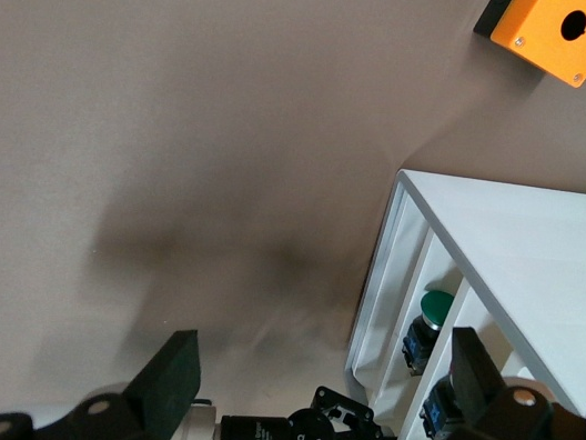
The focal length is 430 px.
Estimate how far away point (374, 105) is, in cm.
38.0
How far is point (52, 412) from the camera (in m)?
0.483
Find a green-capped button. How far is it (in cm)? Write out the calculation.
Pixel: (436, 306)
Edge pixels: (426, 324), (441, 291)
Apparent size = √((441 − 426)² + (324 − 291)²) = 36 px
Physical size ≈ 3.3 cm
Depth = focal length × physical size ÷ apparent size = 430 × 3.3 ÷ 36 = 39.4 cm
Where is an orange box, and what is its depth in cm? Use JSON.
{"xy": [557, 17], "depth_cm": 30.8}
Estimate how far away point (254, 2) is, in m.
0.322
